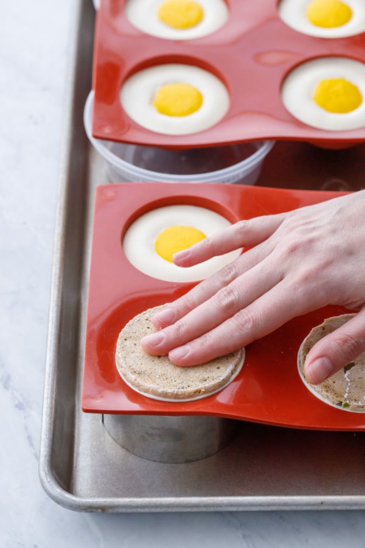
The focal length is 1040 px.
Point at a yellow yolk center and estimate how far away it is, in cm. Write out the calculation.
Position in the image: (176, 240)
Endpoints: (154, 249), (200, 231)
Size in the image = √((200 - 154)² + (249 - 231)²) = 49 px
Actual size ≈ 2.8 cm
Distance = focal length × actual size / size in the image = 1040 × 2.8 / 49 = 59.4 cm
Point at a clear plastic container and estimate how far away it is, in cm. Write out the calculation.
Position in the image: (179, 161)
Endpoints: (95, 148), (261, 166)
Size in the image = √((261 - 95)² + (166 - 148)²) = 167 px
Actual size ≈ 11.2 cm
Distance = focal length × actual size / size in the image = 1040 × 11.2 / 167 = 69.7 cm
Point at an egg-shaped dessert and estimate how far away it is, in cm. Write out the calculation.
Position in the image: (172, 240)
Endpoints: (122, 246), (240, 249)
Size in the image = √((240 - 122)² + (249 - 246)²) = 118 px
Actual size ≈ 6.9 cm
Distance = focal length × actual size / size in the image = 1040 × 6.9 / 118 = 60.8 cm
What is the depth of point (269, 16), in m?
0.740
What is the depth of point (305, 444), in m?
0.559
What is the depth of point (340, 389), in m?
0.535
